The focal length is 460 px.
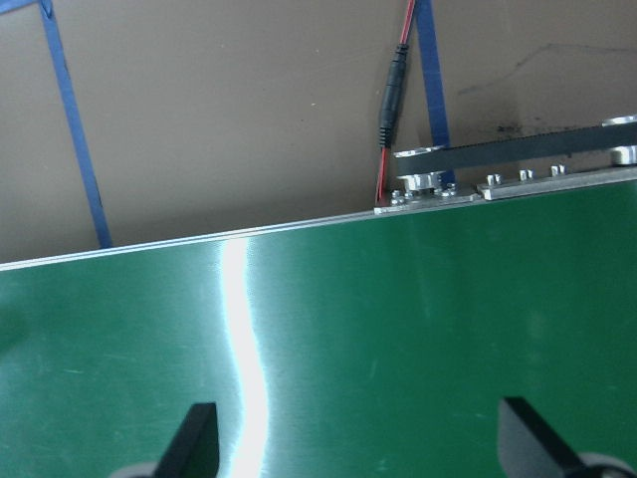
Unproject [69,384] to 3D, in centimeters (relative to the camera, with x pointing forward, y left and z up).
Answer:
(28.4, 15.7, -9.1)

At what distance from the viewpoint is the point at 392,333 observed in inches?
9.40

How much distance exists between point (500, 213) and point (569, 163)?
0.136 feet

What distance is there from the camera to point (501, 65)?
267 mm

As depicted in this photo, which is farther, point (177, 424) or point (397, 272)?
point (177, 424)

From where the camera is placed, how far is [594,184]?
205 millimetres

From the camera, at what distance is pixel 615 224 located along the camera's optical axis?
208mm

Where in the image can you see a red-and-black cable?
[393,100]

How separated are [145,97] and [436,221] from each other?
212 mm

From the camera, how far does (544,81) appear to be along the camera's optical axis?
265mm

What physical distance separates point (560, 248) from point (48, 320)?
288 millimetres

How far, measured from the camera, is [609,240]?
0.689 feet

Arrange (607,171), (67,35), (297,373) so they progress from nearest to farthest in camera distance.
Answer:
1. (607,171)
2. (297,373)
3. (67,35)

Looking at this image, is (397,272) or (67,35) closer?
(397,272)

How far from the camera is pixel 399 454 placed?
25.0 cm

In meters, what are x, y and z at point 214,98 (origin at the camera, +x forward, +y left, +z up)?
(0.300, 0.071, 0.092)

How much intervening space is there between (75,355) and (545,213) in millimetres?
275

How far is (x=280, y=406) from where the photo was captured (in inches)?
10.19
